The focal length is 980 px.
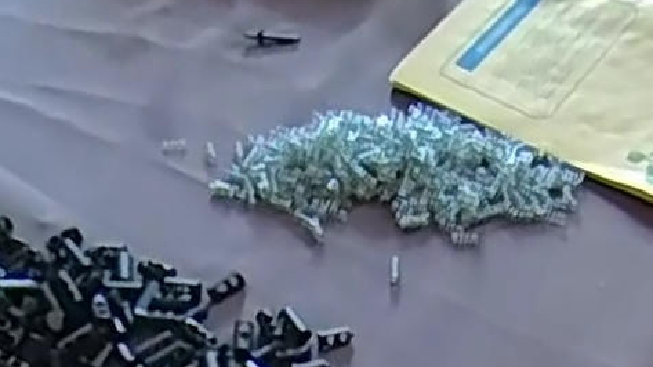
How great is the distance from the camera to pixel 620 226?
19.44 inches

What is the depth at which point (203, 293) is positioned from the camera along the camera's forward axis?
495 mm

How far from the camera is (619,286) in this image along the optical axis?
462mm

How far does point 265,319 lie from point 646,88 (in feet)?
0.83

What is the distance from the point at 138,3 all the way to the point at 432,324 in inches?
13.90

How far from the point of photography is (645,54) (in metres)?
0.56

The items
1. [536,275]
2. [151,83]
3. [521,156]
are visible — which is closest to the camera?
[536,275]

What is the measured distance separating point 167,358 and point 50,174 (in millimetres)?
172

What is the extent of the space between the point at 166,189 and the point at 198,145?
0.125ft

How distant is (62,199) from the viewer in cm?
56.8

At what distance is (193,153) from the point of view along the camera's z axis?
582 millimetres

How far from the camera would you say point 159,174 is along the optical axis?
0.57 metres

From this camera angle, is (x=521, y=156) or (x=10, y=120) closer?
(x=521, y=156)

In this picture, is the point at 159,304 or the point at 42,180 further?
the point at 42,180

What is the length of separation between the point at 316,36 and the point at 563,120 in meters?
0.18

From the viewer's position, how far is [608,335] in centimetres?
44.1

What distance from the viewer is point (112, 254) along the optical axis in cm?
52.1

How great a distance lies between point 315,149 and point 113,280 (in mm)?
128

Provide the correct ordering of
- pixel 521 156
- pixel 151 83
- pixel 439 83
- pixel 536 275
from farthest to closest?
pixel 151 83 > pixel 439 83 > pixel 521 156 > pixel 536 275

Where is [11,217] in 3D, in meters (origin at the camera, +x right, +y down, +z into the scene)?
(-0.171, 0.019, 0.565)

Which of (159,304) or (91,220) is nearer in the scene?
(159,304)

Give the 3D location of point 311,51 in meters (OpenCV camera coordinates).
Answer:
(-0.009, -0.084, 0.632)

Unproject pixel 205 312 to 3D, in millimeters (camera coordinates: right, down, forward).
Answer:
(-58, 63, 487)
